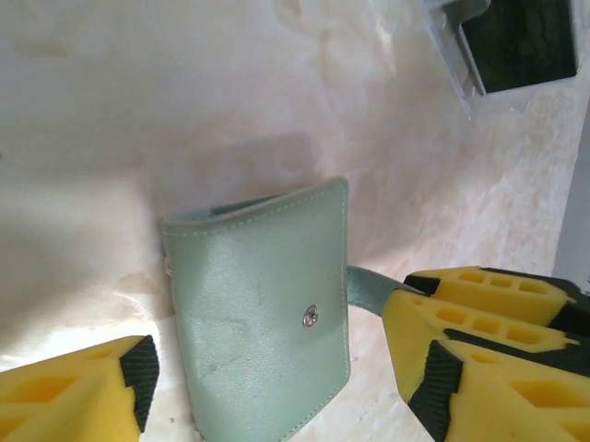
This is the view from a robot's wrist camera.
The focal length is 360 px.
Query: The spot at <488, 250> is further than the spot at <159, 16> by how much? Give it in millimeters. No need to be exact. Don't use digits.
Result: Two hundred twenty-eight millimetres.
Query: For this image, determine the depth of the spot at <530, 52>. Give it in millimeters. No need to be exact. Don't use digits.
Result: One hundred ninety-eight millimetres.
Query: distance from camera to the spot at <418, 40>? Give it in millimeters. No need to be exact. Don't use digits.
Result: One hundred ninety-four millimetres.
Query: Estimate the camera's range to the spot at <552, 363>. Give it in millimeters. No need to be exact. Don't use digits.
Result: One hundred six millimetres.
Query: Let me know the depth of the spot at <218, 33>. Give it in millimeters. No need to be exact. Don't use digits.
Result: One hundred nineteen millimetres.
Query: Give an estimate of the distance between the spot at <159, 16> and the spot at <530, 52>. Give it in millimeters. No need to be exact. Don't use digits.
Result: One hundred ninety-eight millimetres.
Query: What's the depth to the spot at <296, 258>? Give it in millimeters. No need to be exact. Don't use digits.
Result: One hundred thirty-six millimetres.
